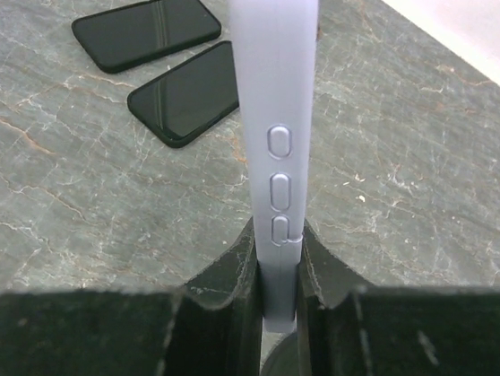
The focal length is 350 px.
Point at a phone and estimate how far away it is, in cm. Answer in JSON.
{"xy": [127, 37], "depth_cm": 37.1}
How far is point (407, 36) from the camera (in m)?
0.546
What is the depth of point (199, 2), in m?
0.428
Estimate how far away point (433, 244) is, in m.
0.377
